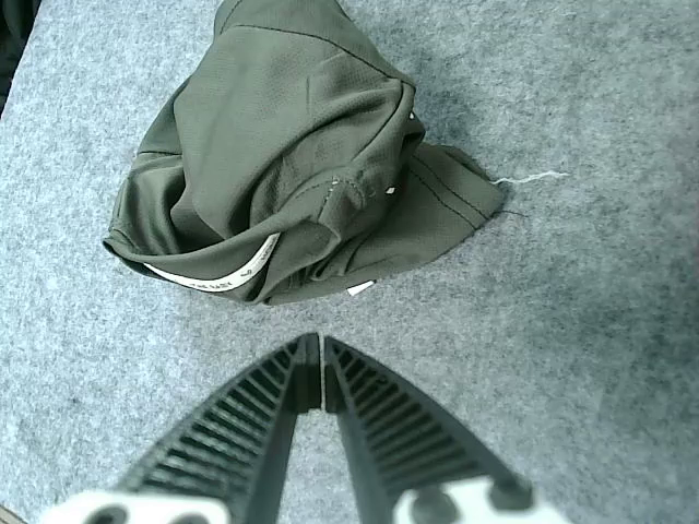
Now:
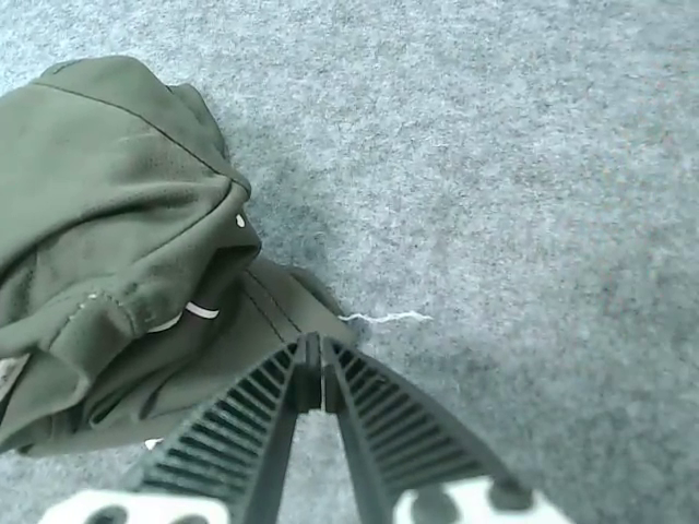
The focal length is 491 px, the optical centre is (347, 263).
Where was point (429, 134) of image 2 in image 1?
[557, 4]
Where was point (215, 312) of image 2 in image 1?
[393, 189]
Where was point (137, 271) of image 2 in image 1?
[360, 161]
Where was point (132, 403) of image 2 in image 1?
[340, 261]
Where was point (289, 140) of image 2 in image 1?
[422, 30]
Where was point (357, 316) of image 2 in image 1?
[502, 180]
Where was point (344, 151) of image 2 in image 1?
[475, 33]
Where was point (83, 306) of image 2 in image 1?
[332, 189]
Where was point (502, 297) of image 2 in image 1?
[632, 149]
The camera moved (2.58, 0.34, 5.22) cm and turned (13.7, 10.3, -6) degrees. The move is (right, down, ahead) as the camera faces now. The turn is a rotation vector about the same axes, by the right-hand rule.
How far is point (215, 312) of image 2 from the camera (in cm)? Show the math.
Same point in image 1: (393, 189)
Lens distortion: small
Corrected for the turn = (393, 189) rotated by (-13.7, -10.3, 6) degrees = (305, 308)
Shift in x = 305 − 215 = 90 px
Pixels from centre = 305 − 347 = -42 px
Depth = (focal length × move right − pixels from centre × move ahead) / shift = (491 × 2.58 − (-42) × 5.22) / 90 = (1266.78 − (-219.24)) / 90 = 1486.02 / 90 = 16.5 cm
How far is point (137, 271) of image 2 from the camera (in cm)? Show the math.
Same point in image 1: (360, 161)
Lens distortion: small
Corrected for the turn = (360, 161) rotated by (-13.7, -10.3, 6) degrees = (276, 277)
Shift in x = 276 − 137 = 139 px
Pixels from centre = 276 − 347 = -71 px
Depth = (focal length × move right − pixels from centre × move ahead) / shift = (491 × 2.58 − (-71) × 5.22) / 139 = (1266.78 − (-370.62)) / 139 = 1637.4 / 139 = 11.8 cm
